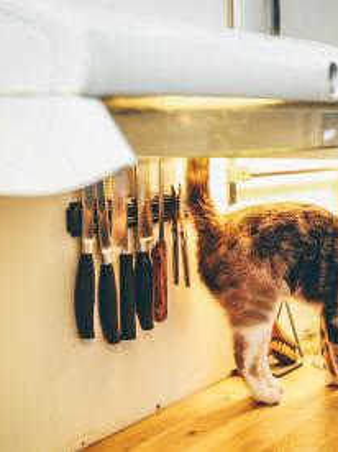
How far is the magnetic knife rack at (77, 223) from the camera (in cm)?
192.5
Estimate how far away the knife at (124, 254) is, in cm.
188.9
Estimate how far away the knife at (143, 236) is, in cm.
193.8
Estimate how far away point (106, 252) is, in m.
1.834
